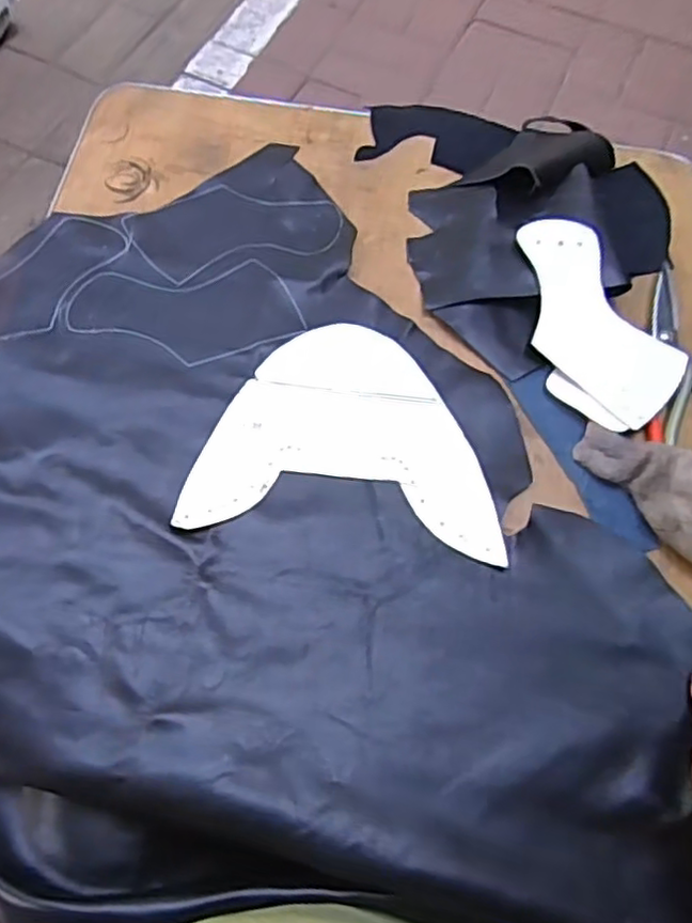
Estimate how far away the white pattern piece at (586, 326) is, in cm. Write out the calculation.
Edge pixels: (517, 231), (654, 416)
Physical size: about 18.6 cm
Size in the image = sqrt((654 - 517)^2 + (416 - 231)^2) = 230 px
Focal length: about 670 px
Depth = focal length * physical size / size in the image = 670 * 18.6 / 230 = 54.2 cm
